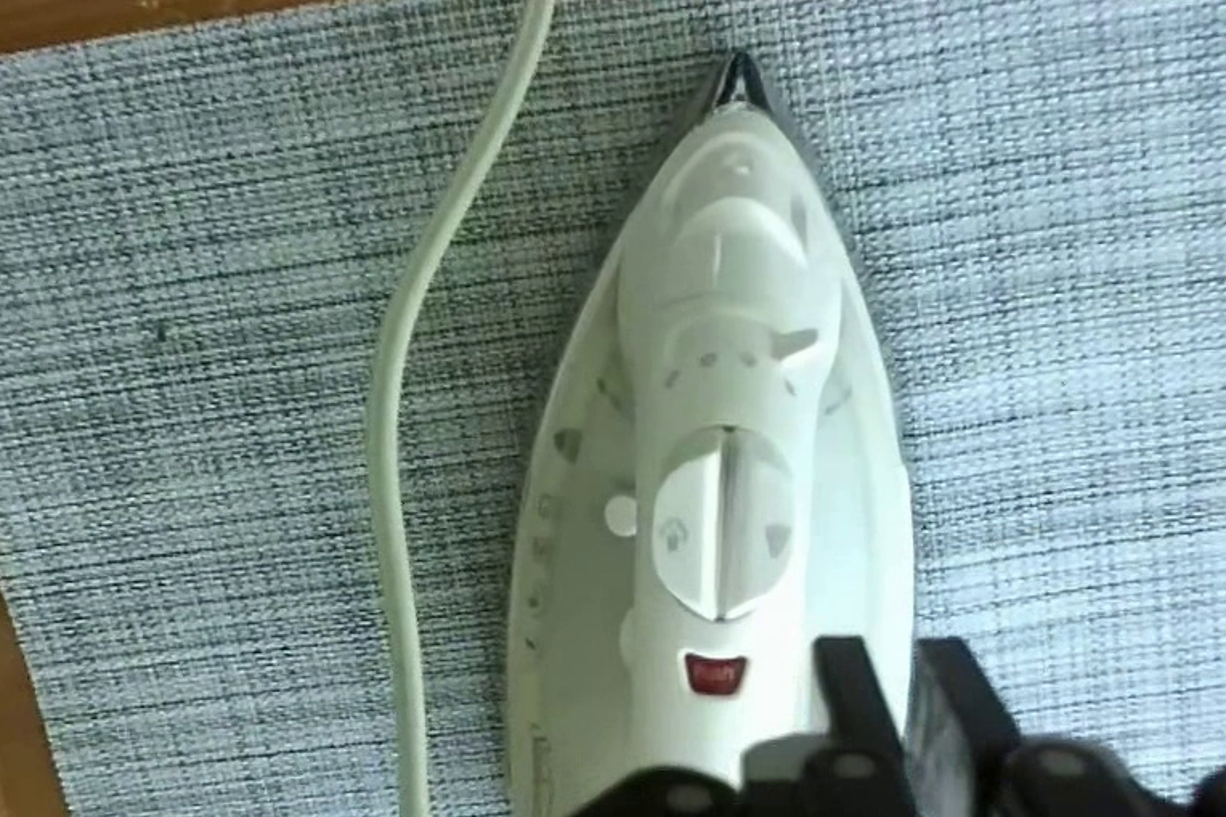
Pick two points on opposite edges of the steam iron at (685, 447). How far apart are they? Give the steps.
True size ≈ 9.2 cm
Opposite edges: (535, 447), (897, 447)
Apparent size = 897 − 535 = 362 px
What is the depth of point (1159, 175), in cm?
31.6
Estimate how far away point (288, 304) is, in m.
0.330
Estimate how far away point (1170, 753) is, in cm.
35.9
